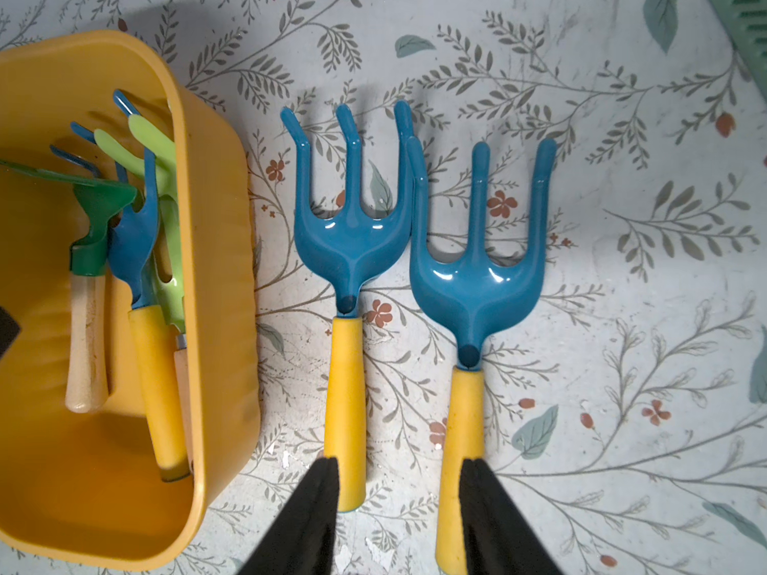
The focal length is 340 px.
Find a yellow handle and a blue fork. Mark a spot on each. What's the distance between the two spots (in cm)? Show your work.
Yellow handle: at (347, 383), depth ≈ 19.9 cm
Blue fork: at (351, 247), depth ≈ 20.4 cm
Difference across the image ≈ 7.4 cm
Depth difference = 20.4 - 19.9 = 0.5 cm
Total distance = √(difference across the image² + depth difference²) = √(7.4² + 0.5²) = 7.4 cm
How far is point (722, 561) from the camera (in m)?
0.177
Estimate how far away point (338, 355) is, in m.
0.199
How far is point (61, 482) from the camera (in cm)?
21.7
